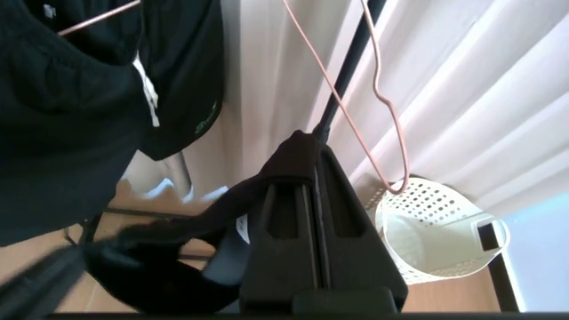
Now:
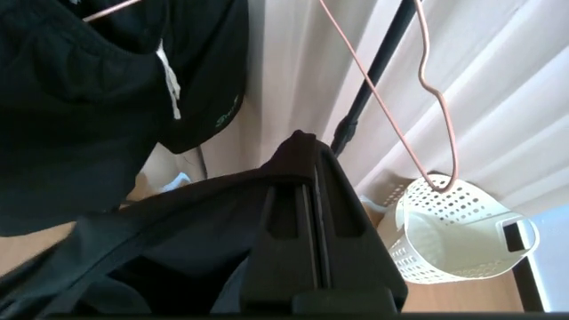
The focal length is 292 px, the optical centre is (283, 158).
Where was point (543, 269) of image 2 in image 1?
[516, 267]
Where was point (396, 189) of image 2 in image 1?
[376, 193]
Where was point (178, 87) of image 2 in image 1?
[155, 96]
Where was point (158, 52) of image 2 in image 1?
[135, 63]
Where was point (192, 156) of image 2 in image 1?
[174, 161]
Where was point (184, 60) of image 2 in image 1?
[161, 68]
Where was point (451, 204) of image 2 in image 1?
[429, 206]
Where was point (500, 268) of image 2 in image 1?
[474, 266]
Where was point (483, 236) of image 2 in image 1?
[459, 236]
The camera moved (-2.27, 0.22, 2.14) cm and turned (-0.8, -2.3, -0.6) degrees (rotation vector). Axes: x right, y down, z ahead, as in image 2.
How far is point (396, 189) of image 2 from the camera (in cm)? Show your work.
Match in image 1: (376, 193)
Lens distortion: small
Without the rotation = (376, 193) rotated by (0.8, 2.3, 0.6) degrees = (389, 190)
Disparity in x = 389 - 396 = -7 px, too small to triangulate
Estimated depth ≈ 119.5 cm
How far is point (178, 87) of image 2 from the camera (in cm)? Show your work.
Match in image 1: (155, 96)
Lens distortion: small
Without the rotation = (155, 96) rotated by (0.8, 2.3, 0.6) degrees = (169, 92)
Disparity in x = 169 - 178 = -9 px, too small to triangulate
Estimated depth ≈ 47.4 cm
